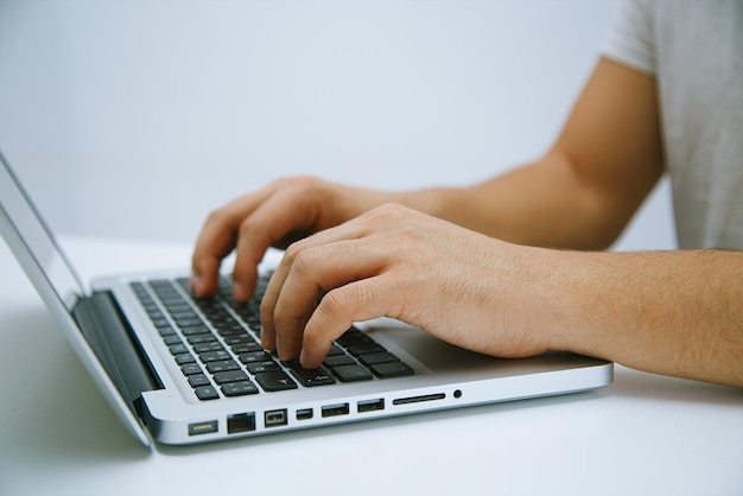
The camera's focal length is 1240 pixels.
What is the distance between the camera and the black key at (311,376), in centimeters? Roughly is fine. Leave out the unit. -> 67
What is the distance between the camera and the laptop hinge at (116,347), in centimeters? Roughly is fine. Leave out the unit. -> 75
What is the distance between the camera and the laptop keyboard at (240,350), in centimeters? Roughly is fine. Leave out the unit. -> 72
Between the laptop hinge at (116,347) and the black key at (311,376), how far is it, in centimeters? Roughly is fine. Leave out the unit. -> 15
